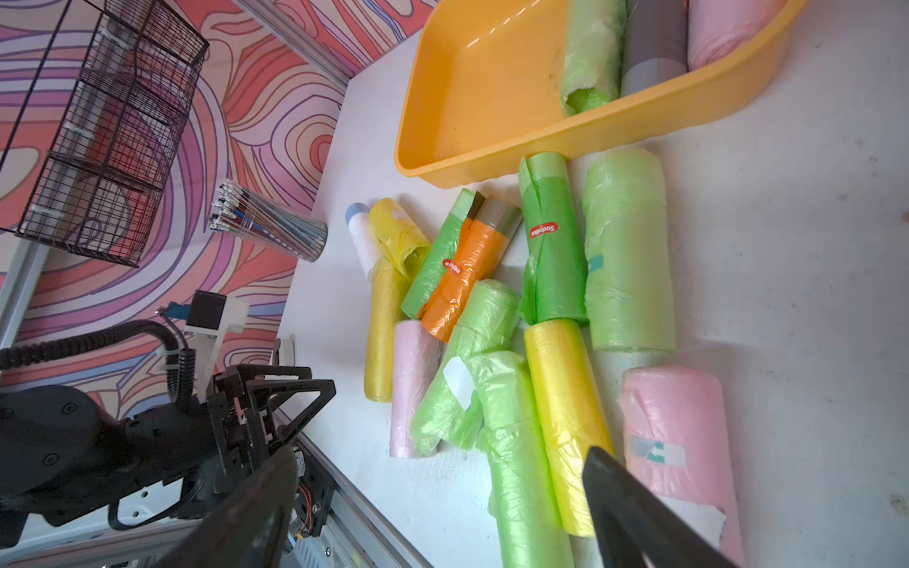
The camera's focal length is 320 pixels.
If the robot must leave behind whichever item appears nearer the top of the photo, which of the pink roll near [670, 399] or the green roll near [626, 243] does it take?
Answer: The pink roll.
Suppose you tipped the photo onto its side so its top edge faced right. Which of the green roll near [626, 243] or the pink roll near [670, 399] would sit nearer the right edge?
Answer: The green roll.
Would the test x < width / 2 evaluate to true for the green roll near [626, 243]?
Answer: No.
